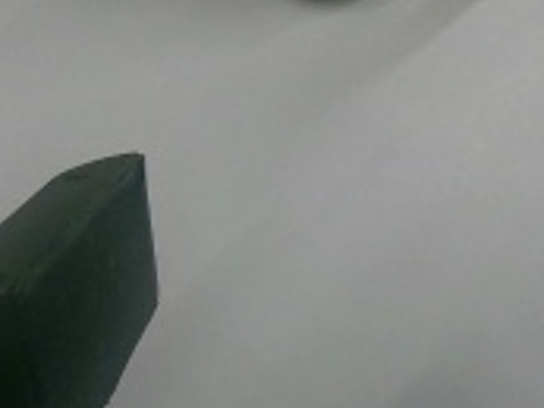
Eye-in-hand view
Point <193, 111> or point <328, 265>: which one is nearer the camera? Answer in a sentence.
Point <328, 265> is closest.
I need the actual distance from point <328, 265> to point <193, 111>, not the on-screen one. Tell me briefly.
Looks like 2.8 inches.
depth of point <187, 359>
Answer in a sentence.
It's about 6.1 inches away.
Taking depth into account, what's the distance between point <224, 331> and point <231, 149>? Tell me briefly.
2.3 inches
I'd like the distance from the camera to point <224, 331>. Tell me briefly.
Approximately 6.2 inches.
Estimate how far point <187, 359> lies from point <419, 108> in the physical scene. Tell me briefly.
Looks like 3.7 inches.
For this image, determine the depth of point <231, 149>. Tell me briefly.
About 7.7 inches from the camera.
